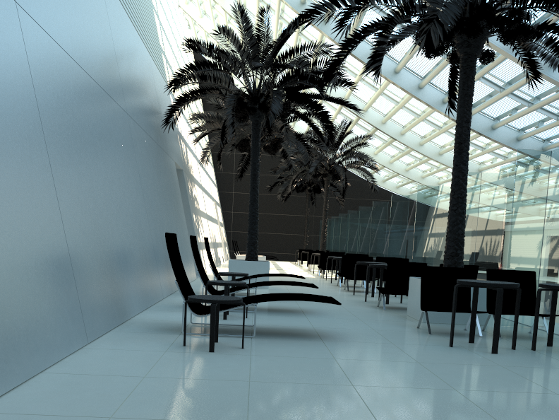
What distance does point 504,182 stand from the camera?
11.1m

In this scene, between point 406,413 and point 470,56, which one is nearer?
point 406,413

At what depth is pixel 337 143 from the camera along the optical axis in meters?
28.4

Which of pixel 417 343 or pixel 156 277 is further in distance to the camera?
pixel 156 277

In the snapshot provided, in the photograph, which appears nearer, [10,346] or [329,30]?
[10,346]

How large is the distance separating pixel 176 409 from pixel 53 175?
10.5 feet

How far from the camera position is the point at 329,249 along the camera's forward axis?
34848 millimetres

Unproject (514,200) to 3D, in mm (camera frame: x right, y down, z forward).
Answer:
(3503, -127, 9390)

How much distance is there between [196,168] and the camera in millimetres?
25062

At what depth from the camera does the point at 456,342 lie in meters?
7.35

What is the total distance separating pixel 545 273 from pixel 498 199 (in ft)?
7.89

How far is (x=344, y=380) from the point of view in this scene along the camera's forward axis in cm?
491

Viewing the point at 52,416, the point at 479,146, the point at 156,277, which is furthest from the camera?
the point at 479,146

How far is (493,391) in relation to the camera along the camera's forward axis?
4.76 m

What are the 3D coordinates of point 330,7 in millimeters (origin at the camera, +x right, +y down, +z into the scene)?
(769, -2996, 9969)

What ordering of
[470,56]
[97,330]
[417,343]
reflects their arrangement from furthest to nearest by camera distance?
[470,56] → [417,343] → [97,330]

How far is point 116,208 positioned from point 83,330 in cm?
294

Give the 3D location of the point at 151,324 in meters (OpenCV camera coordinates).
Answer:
(-1.62, 1.43, 7.65)

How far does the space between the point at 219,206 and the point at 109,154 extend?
28932 mm

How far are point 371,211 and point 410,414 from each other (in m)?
19.9

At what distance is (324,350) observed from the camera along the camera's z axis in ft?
20.7

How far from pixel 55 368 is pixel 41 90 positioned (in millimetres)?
2899

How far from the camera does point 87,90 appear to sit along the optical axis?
27.4ft
